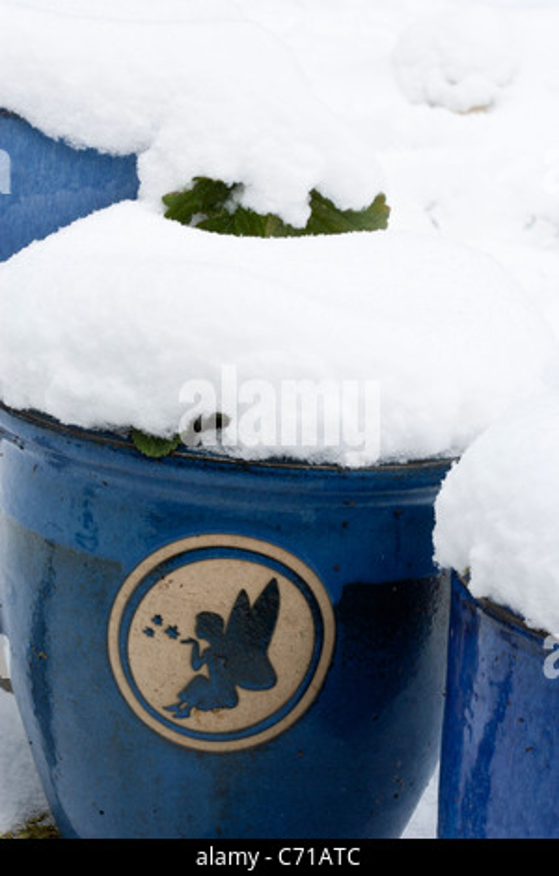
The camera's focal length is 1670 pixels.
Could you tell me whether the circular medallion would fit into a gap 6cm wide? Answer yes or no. no
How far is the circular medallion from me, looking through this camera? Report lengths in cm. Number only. 107.1
